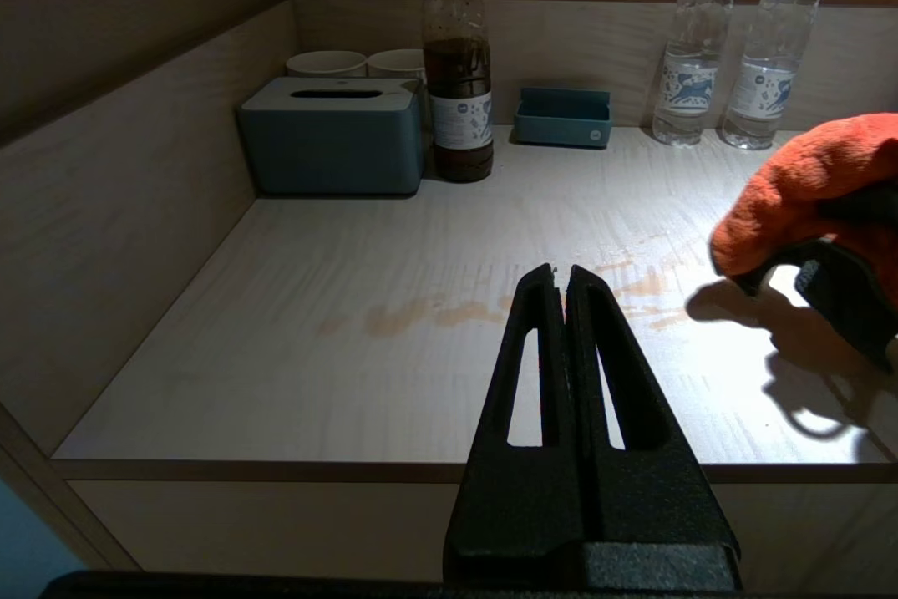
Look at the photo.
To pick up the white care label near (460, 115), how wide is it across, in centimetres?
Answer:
5.6 cm
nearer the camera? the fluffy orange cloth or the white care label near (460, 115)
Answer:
the fluffy orange cloth
